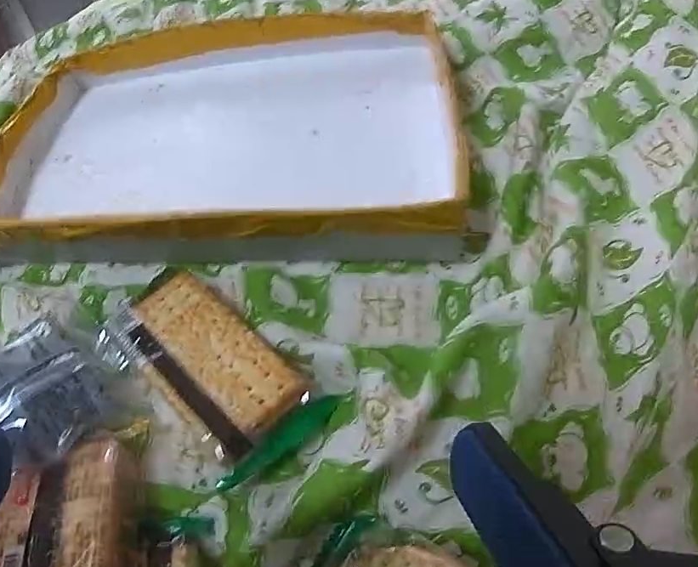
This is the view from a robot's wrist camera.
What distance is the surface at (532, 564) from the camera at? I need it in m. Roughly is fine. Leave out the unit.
0.08
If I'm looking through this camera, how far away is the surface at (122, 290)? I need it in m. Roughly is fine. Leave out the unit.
0.25
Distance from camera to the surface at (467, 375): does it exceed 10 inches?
no
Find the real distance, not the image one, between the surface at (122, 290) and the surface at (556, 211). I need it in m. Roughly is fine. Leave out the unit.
0.22
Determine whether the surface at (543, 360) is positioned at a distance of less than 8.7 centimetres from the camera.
no
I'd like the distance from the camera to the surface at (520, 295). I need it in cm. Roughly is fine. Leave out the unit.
20
